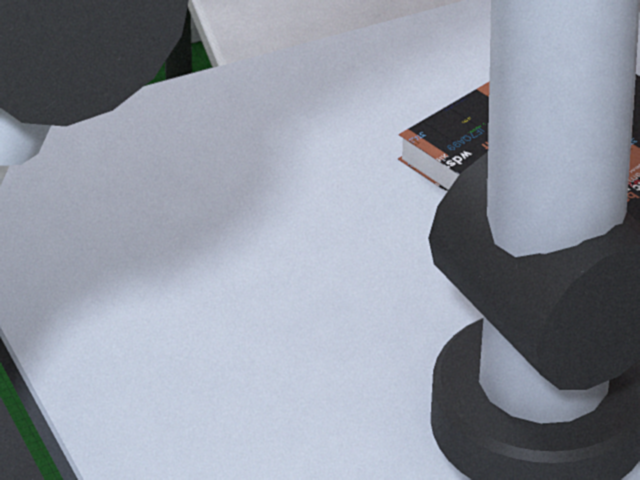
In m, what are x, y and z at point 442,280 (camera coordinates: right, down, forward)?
(0.068, 0.022, 1.404)

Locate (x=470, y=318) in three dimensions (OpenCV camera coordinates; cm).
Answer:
(8.2, 4.3, 138.1)

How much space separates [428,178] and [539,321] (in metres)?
0.290

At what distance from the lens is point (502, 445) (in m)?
1.260

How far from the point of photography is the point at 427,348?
1.363 metres

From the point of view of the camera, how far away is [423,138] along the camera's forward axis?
1469mm

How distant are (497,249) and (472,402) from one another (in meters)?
0.102

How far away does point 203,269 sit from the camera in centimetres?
140.9

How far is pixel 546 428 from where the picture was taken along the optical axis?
4.160ft

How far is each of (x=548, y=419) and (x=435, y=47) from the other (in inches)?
14.46

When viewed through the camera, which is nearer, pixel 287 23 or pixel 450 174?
pixel 450 174

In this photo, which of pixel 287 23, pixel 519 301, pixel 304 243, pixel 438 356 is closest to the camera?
pixel 519 301

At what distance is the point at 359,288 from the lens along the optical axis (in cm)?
139.9

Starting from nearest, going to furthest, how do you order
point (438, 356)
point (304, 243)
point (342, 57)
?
point (438, 356)
point (304, 243)
point (342, 57)

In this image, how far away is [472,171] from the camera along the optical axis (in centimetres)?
124.1

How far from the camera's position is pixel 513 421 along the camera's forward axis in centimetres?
127.2

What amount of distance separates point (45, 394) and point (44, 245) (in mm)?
120

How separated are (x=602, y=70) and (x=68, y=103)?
29.6 centimetres

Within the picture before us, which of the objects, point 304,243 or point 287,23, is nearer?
point 304,243

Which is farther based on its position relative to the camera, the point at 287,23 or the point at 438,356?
the point at 287,23

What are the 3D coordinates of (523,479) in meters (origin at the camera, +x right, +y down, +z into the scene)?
(0.101, 0.119, 1.265)

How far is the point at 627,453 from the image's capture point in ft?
4.184

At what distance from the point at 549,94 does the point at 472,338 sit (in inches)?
8.62
